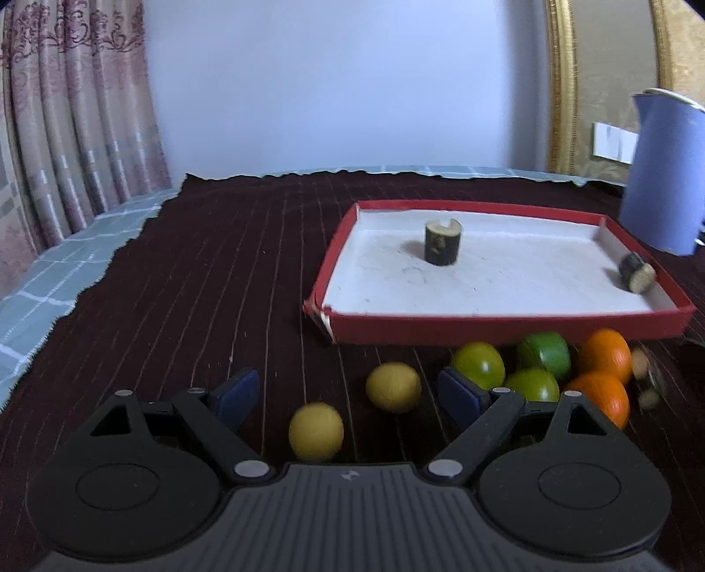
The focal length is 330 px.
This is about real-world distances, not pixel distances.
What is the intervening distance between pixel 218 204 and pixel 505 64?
31.19 inches

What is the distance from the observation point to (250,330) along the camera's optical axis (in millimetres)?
246

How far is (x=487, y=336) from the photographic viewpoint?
0.646 ft

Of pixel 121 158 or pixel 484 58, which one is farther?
pixel 121 158

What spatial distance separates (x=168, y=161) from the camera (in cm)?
101.2

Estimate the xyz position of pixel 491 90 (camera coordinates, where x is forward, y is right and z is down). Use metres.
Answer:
(0.701, 0.381, -0.543)

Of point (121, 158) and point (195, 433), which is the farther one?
point (121, 158)

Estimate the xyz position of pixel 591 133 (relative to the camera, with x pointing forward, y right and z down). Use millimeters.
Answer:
(594, 613, -405)

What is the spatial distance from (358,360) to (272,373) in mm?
58

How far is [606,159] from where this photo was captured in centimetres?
61.5

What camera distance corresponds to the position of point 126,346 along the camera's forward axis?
0.234m

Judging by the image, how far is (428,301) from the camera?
26.0 centimetres

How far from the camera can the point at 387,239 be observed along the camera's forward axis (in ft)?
1.145

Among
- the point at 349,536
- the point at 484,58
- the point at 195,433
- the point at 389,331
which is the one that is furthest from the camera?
the point at 484,58

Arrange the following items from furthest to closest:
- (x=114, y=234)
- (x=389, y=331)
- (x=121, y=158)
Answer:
(x=121, y=158), (x=114, y=234), (x=389, y=331)

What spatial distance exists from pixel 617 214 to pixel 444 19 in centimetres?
65.2

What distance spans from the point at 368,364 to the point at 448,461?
0.494 feet

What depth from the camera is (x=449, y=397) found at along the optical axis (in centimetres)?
11.8

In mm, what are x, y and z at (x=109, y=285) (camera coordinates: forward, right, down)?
(325, -294, -9)

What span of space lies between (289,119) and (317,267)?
75.4 centimetres

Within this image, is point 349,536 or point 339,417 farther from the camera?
point 339,417

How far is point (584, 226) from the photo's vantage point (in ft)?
1.064

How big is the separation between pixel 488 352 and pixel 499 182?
1.465ft
